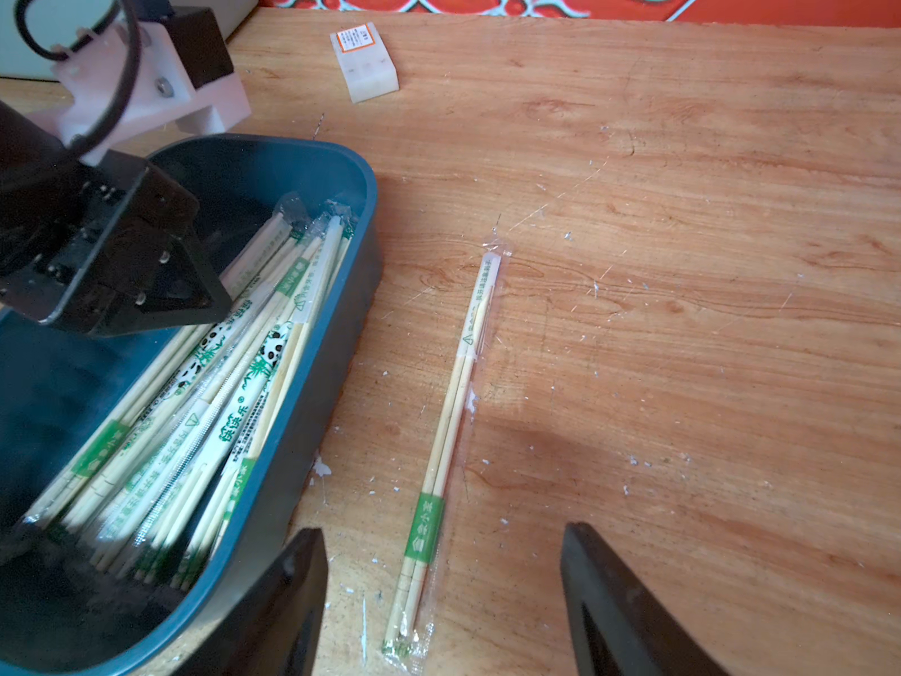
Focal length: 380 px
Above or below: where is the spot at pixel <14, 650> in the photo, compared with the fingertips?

Below.

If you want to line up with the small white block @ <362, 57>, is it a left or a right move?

Left.

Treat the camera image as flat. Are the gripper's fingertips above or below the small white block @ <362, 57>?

Below.

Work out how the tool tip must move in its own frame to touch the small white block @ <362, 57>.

Left 8.4 cm, up 14.6 cm and forward 38.3 cm.

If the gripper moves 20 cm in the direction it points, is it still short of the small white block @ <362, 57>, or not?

Yes.

